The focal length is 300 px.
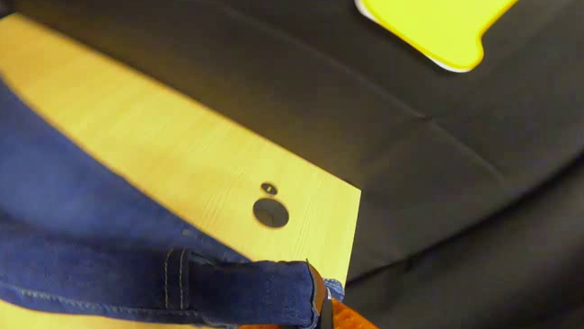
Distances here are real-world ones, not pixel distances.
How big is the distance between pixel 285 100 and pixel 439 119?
26.4 cm

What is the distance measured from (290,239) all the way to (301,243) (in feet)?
0.064

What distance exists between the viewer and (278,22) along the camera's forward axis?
1.177 feet

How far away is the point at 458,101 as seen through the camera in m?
0.396

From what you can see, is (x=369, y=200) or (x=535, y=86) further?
(x=369, y=200)

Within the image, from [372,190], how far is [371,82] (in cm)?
29.2

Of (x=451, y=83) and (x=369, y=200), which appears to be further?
(x=369, y=200)

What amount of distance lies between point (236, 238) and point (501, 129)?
0.495 metres

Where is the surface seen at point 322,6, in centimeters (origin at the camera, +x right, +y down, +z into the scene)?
(3.7, -23.9, 32.8)

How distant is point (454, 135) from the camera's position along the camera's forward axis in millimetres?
449

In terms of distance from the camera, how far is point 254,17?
35.7 cm

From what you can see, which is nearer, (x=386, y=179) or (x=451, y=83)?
(x=451, y=83)

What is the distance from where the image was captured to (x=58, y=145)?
0.321 m

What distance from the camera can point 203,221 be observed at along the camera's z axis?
38.7 centimetres

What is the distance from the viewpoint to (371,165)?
0.554 m

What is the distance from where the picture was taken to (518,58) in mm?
307

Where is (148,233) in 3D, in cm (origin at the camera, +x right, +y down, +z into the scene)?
(-17.6, 9.3, 31.0)

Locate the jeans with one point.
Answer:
[24, 247]
